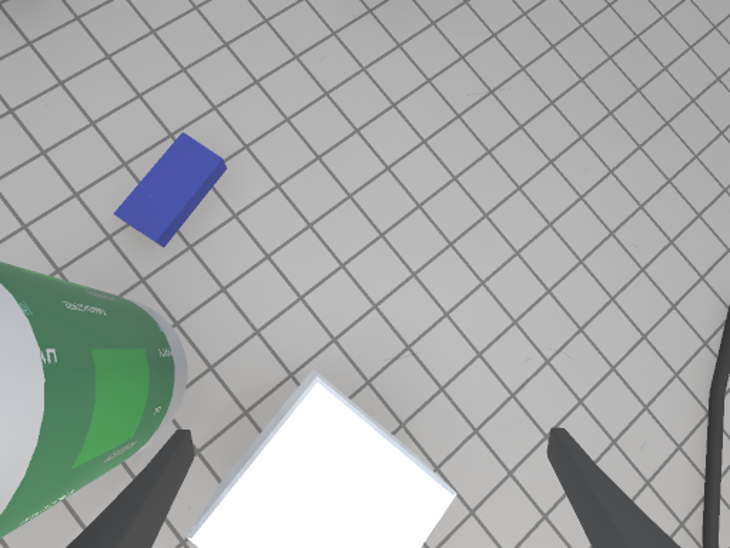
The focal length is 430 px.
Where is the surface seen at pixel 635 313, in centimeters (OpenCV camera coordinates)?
(10.8, 1.6, 17.2)

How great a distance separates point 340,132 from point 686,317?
0.519 ft

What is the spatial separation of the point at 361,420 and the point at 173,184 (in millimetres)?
101

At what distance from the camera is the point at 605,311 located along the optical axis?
6.71 inches

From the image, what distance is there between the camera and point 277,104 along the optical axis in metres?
0.166

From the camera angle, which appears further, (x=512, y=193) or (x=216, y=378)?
(x=512, y=193)

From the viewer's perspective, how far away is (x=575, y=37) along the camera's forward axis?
191 mm

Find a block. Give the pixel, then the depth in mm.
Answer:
(171,190), 146 mm

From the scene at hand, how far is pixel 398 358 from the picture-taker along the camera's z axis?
0.156 m

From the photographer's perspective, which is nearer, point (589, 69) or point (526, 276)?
point (526, 276)

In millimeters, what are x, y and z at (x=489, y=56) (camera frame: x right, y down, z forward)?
(53, -92, 183)

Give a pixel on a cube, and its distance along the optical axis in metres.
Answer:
[324,483], 0.103 metres

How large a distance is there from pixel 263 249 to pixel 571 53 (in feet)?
0.519

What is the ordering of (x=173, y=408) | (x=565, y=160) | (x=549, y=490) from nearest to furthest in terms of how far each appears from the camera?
(x=173, y=408), (x=549, y=490), (x=565, y=160)

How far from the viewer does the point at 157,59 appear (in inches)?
6.41

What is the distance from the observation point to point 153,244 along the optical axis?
151mm

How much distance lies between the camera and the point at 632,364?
6.62 inches

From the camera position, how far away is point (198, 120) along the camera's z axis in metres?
0.161

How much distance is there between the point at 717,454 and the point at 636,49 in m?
0.173
